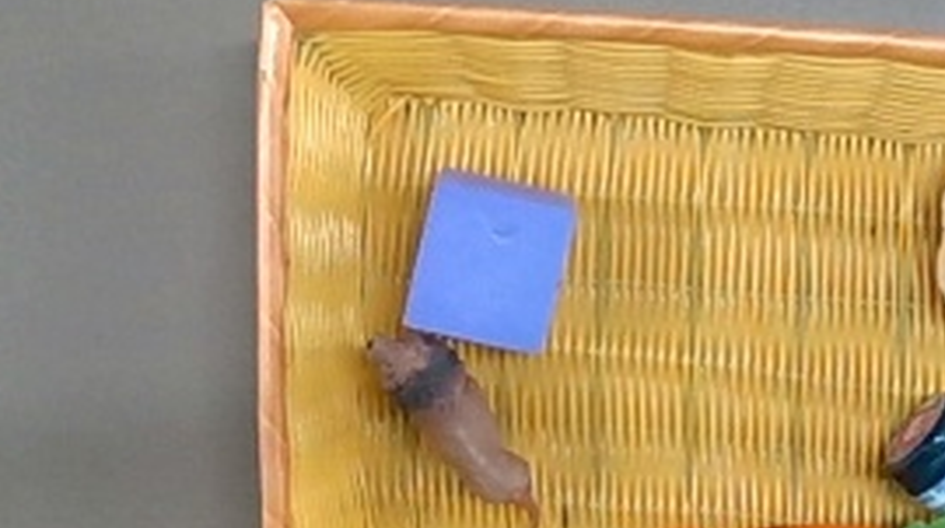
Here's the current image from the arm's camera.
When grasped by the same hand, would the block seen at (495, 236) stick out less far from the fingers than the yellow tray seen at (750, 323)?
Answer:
yes
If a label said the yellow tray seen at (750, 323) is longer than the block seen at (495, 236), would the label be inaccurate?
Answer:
no
